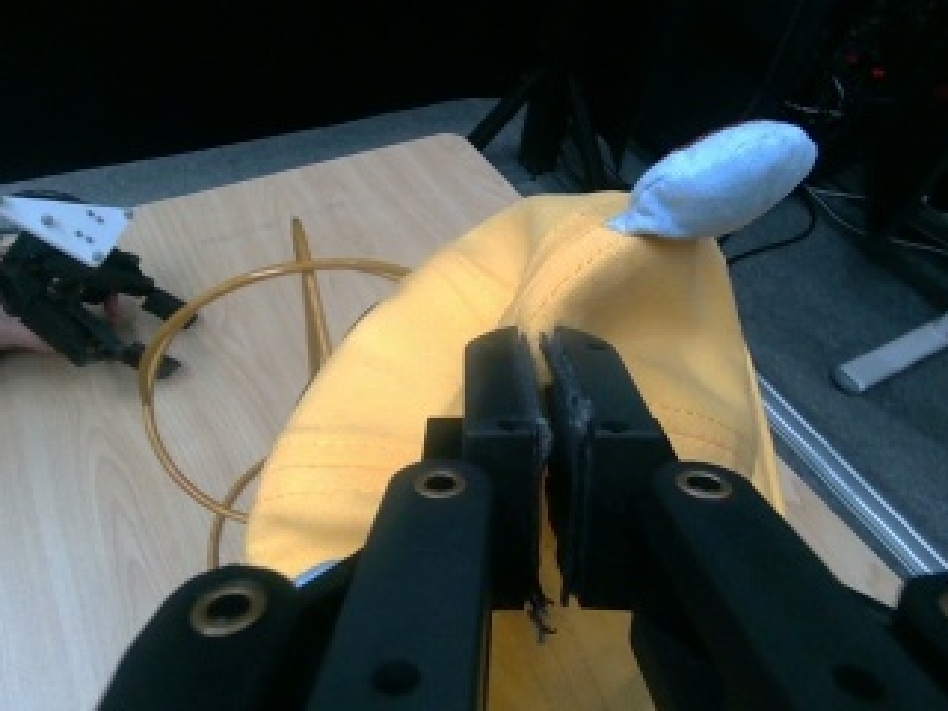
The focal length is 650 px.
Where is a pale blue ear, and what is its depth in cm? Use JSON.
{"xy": [676, 194], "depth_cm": 11.2}
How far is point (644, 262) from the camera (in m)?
0.126
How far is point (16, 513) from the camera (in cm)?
43.5
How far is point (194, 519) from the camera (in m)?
0.447
